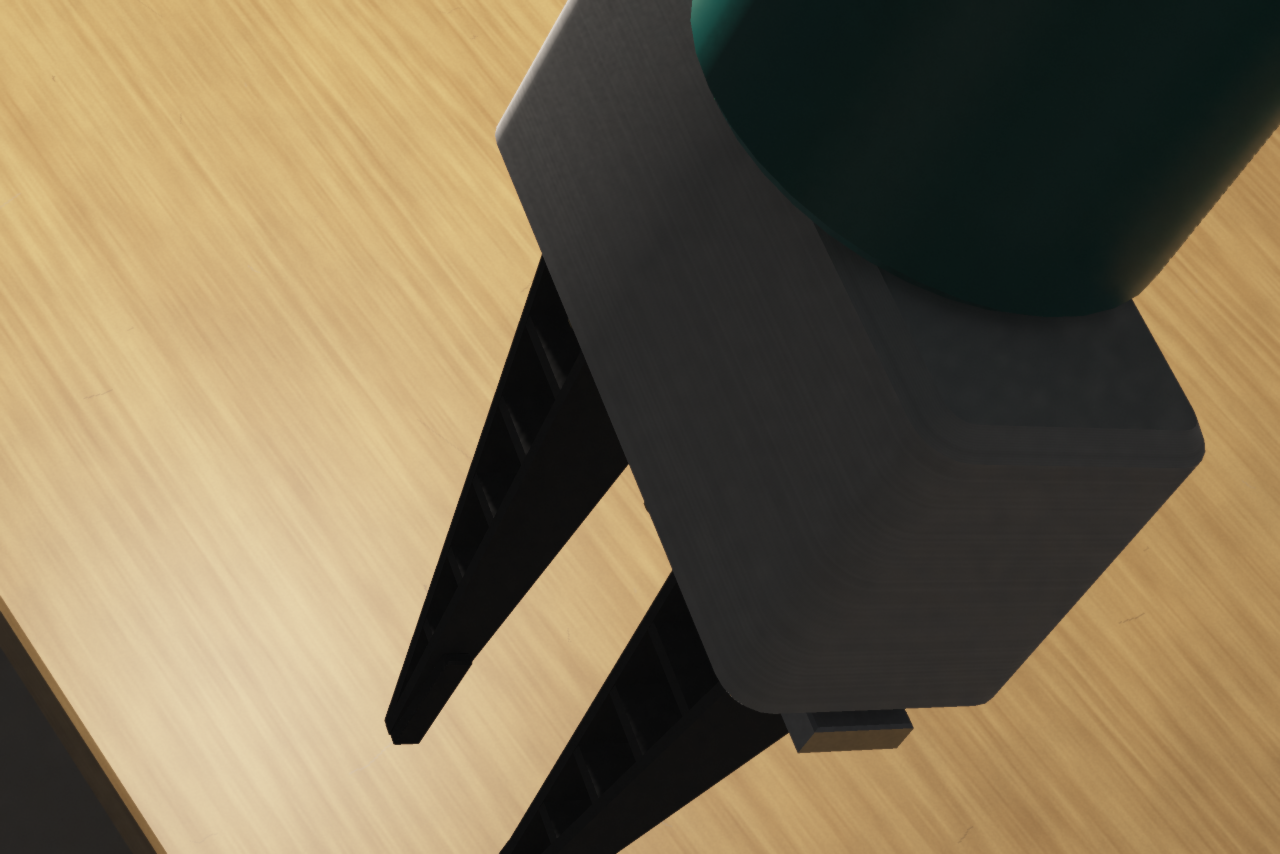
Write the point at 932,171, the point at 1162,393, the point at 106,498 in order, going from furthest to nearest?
1. the point at 106,498
2. the point at 1162,393
3. the point at 932,171

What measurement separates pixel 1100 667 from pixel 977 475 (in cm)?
54.2

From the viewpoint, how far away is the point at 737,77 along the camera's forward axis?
359mm

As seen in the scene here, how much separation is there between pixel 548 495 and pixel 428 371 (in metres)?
0.453

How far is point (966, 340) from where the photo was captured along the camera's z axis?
0.359 metres

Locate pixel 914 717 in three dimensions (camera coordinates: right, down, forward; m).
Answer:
(0.082, 0.087, 0.862)

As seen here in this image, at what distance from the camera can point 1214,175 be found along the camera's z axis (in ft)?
1.163

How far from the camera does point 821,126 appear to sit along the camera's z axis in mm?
351

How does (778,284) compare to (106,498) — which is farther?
(106,498)

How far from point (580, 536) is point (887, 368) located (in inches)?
21.06

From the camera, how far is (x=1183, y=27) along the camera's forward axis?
1.077ft

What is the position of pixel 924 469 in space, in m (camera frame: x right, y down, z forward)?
(0.034, 0.005, 0.350)

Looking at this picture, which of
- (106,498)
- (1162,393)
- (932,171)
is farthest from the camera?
(106,498)

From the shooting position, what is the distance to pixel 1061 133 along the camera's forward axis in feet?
1.114

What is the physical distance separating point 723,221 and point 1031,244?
48mm

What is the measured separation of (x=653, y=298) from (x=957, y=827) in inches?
18.64

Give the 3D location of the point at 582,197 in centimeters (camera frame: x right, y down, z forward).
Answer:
(-0.8, -3.3, 41.4)

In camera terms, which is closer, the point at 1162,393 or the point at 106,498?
the point at 1162,393

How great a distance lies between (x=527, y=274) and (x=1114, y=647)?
22.3 centimetres

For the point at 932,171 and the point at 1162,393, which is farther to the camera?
the point at 1162,393

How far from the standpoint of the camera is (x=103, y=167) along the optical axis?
3.095 feet

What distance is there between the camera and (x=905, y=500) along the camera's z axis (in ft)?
1.159

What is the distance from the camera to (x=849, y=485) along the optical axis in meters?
0.359
